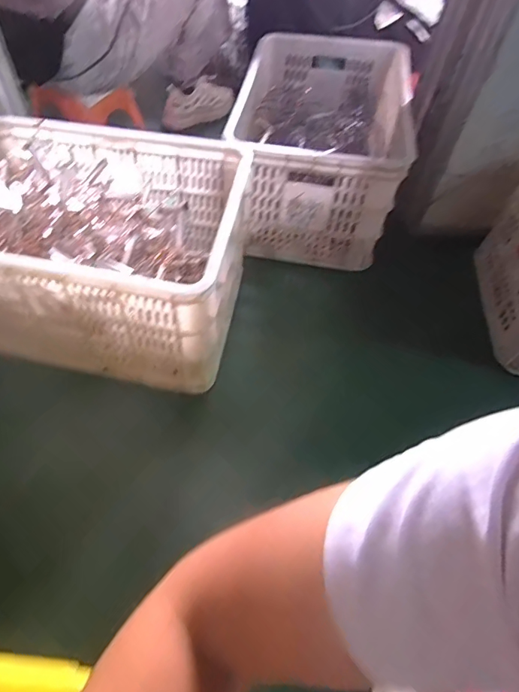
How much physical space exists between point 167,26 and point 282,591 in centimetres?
135.8

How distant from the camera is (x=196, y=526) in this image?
77.1 centimetres

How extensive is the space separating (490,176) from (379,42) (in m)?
0.507

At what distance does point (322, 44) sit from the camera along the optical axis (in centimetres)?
115.9

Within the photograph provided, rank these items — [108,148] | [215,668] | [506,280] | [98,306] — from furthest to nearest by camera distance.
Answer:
[506,280] → [108,148] → [98,306] → [215,668]

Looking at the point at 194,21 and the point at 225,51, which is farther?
the point at 225,51

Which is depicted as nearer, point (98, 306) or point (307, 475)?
point (98, 306)

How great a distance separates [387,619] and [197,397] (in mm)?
685

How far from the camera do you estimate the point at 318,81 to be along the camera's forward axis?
1.200 metres

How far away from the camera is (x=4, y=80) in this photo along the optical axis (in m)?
0.796

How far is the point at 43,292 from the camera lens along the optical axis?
65.8 centimetres

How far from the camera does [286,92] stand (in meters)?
1.200

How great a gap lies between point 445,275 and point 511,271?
14.3 cm

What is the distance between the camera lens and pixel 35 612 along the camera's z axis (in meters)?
0.604

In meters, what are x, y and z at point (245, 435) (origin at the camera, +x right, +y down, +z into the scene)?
(-0.032, 0.162, 0.831)

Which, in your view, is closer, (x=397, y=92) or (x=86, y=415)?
(x=86, y=415)

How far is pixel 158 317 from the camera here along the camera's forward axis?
0.649 meters

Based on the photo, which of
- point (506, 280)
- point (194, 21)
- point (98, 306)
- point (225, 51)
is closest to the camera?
point (98, 306)

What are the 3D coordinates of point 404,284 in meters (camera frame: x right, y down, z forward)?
(0.334, -0.150, 1.059)

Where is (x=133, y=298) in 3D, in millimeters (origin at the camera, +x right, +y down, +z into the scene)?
(-188, -70, 616)

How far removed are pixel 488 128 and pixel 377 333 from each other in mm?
466

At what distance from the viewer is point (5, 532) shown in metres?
0.672

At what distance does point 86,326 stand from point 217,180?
38.2 cm
